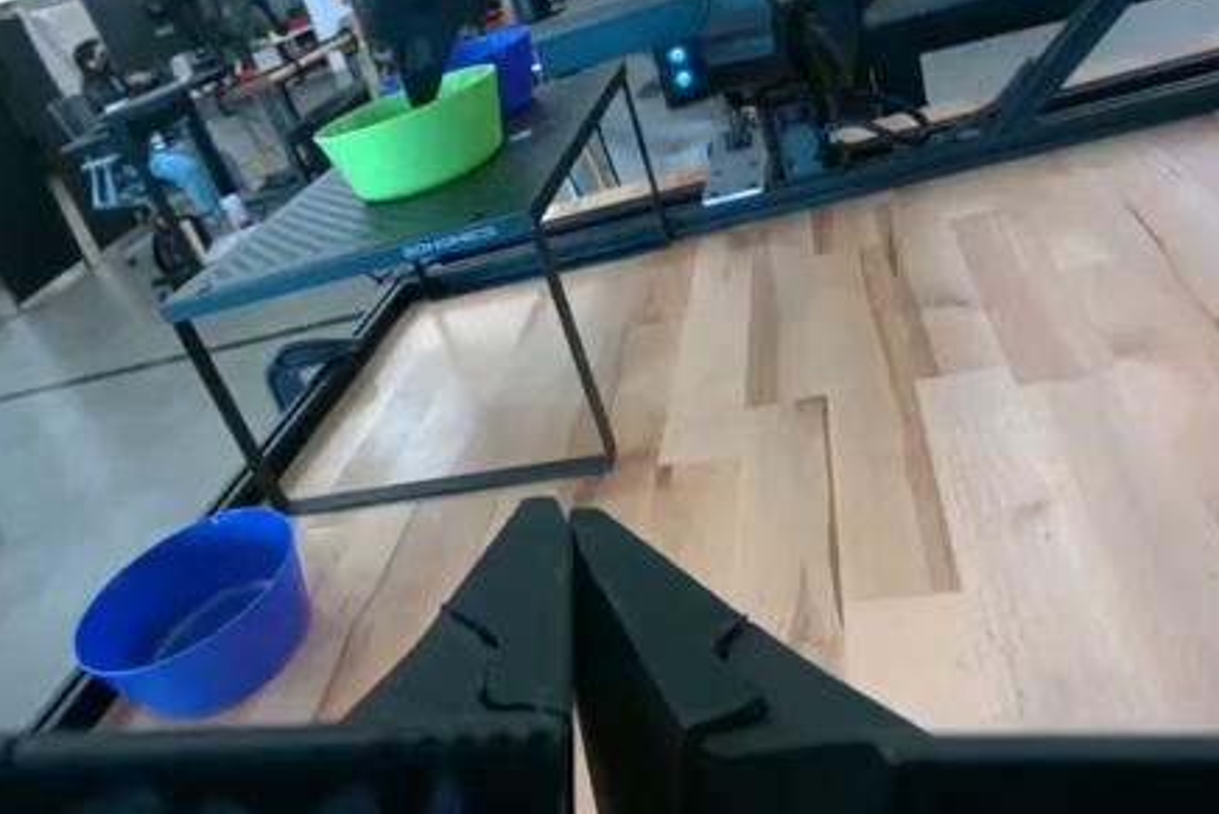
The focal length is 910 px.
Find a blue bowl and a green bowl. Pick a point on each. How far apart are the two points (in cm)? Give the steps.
Blue bowl: at (160, 613), depth ≈ 49.5 cm
Green bowl: at (404, 149), depth ≈ 52.2 cm
Gap across the image ≈ 29.2 cm
Depth gap = 52.2 - 49.5 = 2.7 cm
Straight-line distance = √(gap across the image² + depth gap²) = √(29.2² + 2.7²) = 29.3 cm
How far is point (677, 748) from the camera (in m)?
0.065
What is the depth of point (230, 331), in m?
3.917
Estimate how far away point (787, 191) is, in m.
0.693
